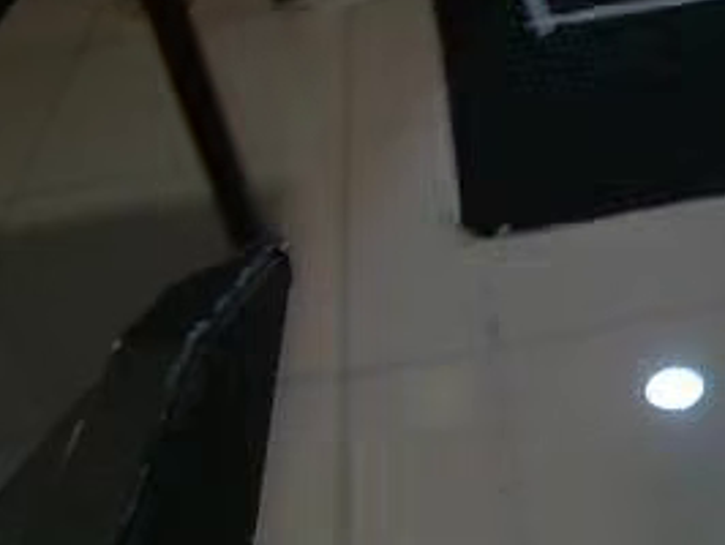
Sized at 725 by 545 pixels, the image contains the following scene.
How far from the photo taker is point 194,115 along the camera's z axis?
1.340m

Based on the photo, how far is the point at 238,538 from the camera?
0.308 feet

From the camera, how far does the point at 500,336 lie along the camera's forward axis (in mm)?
1297

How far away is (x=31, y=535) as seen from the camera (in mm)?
74

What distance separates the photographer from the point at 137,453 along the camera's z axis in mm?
78

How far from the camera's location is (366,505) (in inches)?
45.72

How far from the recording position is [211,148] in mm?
1369

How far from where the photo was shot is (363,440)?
48.41 inches

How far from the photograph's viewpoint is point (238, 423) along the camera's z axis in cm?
9.5
